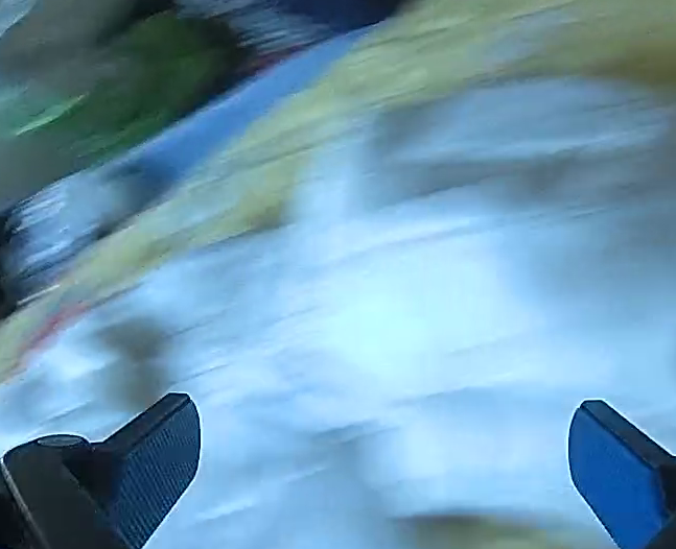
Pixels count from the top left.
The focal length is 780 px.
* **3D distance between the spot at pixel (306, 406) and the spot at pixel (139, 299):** 196 mm
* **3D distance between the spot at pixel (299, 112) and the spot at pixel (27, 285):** 426 mm
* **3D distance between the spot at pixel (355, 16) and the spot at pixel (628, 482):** 1371 mm
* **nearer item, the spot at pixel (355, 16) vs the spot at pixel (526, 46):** the spot at pixel (526, 46)
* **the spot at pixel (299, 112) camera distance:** 590 mm
